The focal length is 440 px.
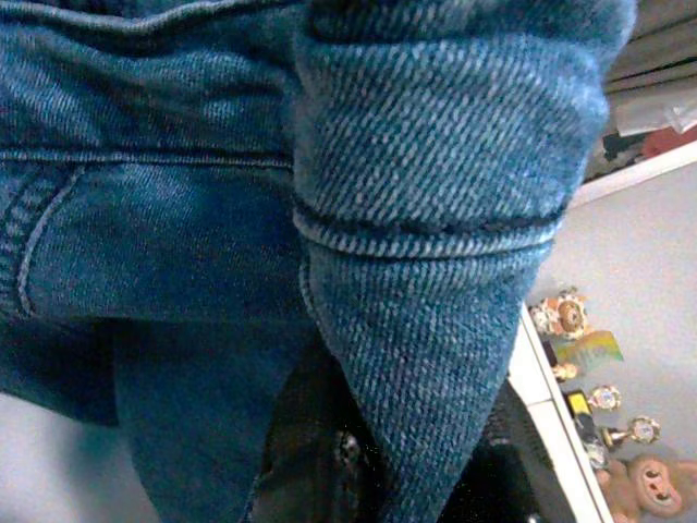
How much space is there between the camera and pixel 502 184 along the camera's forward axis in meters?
0.058

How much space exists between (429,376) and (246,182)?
0.186ft

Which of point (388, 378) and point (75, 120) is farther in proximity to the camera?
point (75, 120)

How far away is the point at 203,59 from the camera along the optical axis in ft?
0.274

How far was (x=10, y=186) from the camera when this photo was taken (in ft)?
0.342

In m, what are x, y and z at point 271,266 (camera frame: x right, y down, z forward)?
(-0.016, 0.002, 0.092)

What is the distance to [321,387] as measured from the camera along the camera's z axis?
0.210ft

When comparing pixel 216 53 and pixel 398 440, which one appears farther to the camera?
pixel 216 53

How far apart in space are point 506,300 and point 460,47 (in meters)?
0.033

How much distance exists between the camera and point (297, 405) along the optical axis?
0.211 feet

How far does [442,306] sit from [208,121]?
0.063 m

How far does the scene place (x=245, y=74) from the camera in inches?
3.25

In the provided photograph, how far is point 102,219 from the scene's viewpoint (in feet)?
0.330

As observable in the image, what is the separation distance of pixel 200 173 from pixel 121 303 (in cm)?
3.8

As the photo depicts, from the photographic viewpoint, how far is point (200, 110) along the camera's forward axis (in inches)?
3.52

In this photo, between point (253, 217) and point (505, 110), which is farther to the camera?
point (253, 217)

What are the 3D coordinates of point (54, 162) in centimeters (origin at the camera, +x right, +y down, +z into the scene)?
(-6.9, -2.2, 10.3)

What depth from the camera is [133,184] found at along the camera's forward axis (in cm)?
9.9

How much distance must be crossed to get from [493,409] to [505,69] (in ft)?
0.150

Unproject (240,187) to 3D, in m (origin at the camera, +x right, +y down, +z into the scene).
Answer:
(-0.023, -0.015, 0.093)
